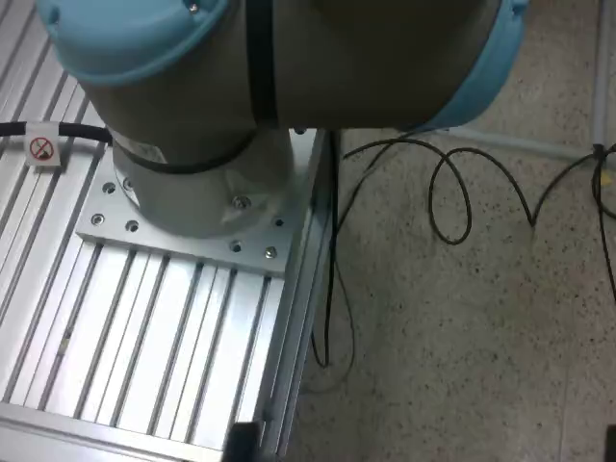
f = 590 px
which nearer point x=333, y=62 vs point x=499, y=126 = Point x=333, y=62
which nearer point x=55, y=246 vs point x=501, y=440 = Point x=55, y=246
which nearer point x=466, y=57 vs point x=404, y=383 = Point x=466, y=57
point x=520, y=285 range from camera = 138 cm
